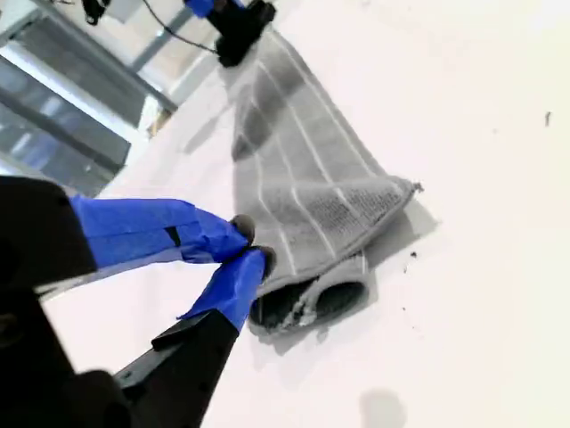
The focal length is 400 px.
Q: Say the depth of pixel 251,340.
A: Approximately 25.0 cm.
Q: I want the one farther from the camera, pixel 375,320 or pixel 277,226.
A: Pixel 277,226.
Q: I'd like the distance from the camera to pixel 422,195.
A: Approximately 21.3 cm.
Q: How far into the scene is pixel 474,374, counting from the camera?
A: Approximately 16.1 cm.
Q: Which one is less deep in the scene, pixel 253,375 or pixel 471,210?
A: Pixel 471,210.
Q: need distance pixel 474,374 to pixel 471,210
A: Approximately 7.3 cm.
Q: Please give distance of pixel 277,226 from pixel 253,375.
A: Approximately 8.9 cm.
